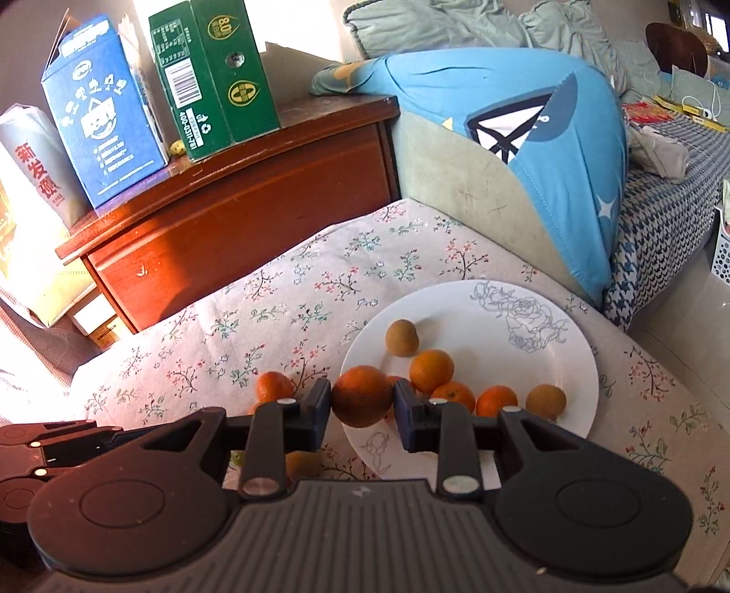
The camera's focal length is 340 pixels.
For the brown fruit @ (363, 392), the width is 1.1 in.
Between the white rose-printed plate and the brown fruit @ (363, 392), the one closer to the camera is the brown fruit.
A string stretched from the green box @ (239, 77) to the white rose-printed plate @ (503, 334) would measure 14.7 in.
